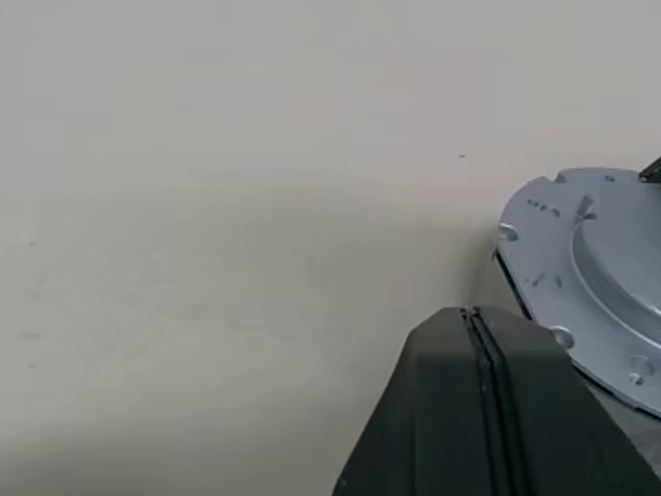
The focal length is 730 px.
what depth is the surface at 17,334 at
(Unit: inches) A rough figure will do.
7 in
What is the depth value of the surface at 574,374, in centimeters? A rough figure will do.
7 cm
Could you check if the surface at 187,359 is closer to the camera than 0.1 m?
no
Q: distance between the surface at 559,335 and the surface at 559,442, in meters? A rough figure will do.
0.09 m
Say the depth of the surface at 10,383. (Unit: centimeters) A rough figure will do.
16 cm
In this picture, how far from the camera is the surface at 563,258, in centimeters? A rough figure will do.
17 cm
